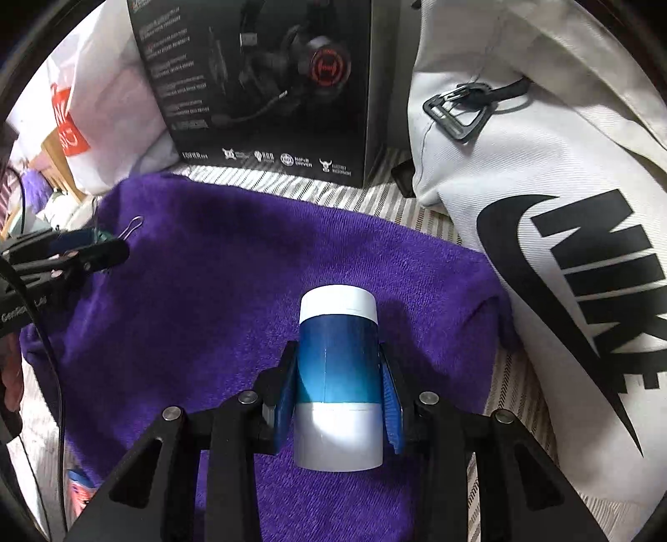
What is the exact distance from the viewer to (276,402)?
2.81 inches

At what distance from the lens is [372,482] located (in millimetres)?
97

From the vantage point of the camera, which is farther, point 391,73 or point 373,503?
point 391,73

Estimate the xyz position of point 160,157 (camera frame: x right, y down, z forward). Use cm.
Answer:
(-20.1, -14.1, 21.1)

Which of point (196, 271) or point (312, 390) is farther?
point (196, 271)

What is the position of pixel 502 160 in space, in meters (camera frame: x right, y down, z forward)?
(0.072, -0.054, 0.087)

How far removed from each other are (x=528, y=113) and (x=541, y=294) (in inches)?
3.18

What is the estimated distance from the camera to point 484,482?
1.89 inches

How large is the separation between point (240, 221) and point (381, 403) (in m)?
0.134

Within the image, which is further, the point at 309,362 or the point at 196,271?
the point at 196,271

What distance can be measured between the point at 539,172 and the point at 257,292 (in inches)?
6.16

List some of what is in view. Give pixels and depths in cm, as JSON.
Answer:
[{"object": "grey Nike bag", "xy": [542, 208], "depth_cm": 7.3}]

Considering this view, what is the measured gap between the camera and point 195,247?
0.537 ft

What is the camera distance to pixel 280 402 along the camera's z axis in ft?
0.239

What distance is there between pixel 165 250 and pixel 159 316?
5.6cm

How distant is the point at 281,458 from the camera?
0.104 meters

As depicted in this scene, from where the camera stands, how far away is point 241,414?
0.064 m

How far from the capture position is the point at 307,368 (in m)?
0.091
